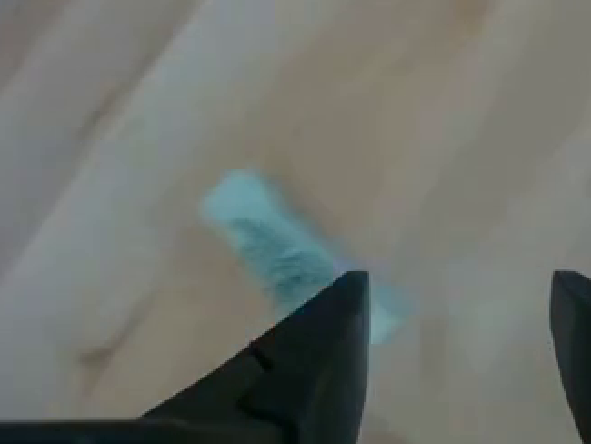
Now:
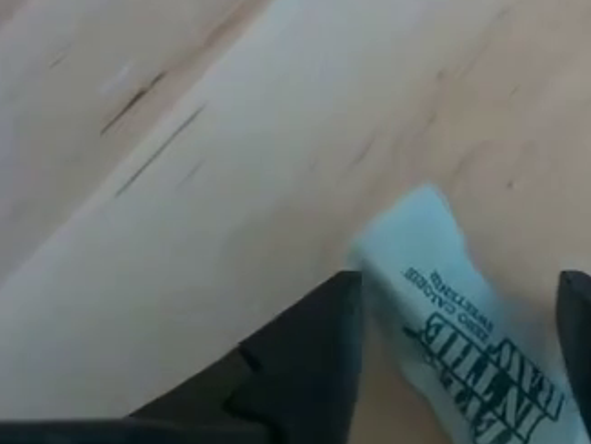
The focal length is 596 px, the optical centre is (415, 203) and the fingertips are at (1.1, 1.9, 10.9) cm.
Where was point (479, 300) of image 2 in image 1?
[289, 228]
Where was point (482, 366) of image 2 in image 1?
[286, 267]
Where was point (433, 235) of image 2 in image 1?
[249, 201]
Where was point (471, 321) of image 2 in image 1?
[280, 243]
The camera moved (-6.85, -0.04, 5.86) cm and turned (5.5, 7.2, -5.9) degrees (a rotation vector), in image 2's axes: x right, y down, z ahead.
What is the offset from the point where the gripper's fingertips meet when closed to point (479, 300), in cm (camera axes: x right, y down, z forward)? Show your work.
Match in image 1: (289, 228)
Lens distortion: small
With the camera's turn undone = (289, 228) rotated by (-5.5, -7.2, 5.9) degrees = (202, 270)
Parallax in x = 202 - 479 = -277 px
Pixels from centre = 202 - 415 = -213 px
Depth = (focal length × move right - pixels from centre × move ahead) / parallax = (596 × (-6.85) - (-213) × 5.86) / (-277) = (-4082.6 - (-1248.18)) / (-277) = -2834.42 / (-277) = 10.2 cm
Right of the camera = (x - centre x) × depth / focal length = (479 - 415) × 10.2 / 596 = 1.1 cm
Down from the camera = (y - centre y) × depth / focal length = (300 - 203) × 10.2 / 596 = 1.7 cm
From the fingertips = (right, down, depth) - fingertips = (1.1, 1.7, 10.2) - (1.1, 1.9, 10.9) = (0.0, -0.2, -0.7) cm
Between the fingers? yes
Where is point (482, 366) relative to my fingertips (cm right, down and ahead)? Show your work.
Match in image 1: (286, 267)
Lens distortion: small
With the camera's turn undone = (286, 267) rotated by (-5.5, -7.2, 5.9) degrees = (193, 311)
Parallax in x = 193 - 482 = -289 px
Pixels from centre = 193 - 415 = -222 px
Depth = (focal length × move right - pixels from centre × move ahead) / parallax = (596 × (-6.85) - (-222) × 5.86) / (-289) = (-4082.6 - (-1300.92)) / (-289) = -2781.68 / (-289) = 9.6 cm
Right of the camera = (x - centre x) × depth / focal length = (482 - 415) × 9.6 / 596 = 1.1 cm
Down from the camera = (y - centre y) × depth / focal length = (366 - 203) × 9.6 / 596 = 2.6 cm
From the fingertips = (right, down, depth) - fingertips = (1.1, 2.6, 9.6) - (1.1, 1.9, 10.9) = (0.0, 0.7, -1.3) cm
Between the fingers? yes
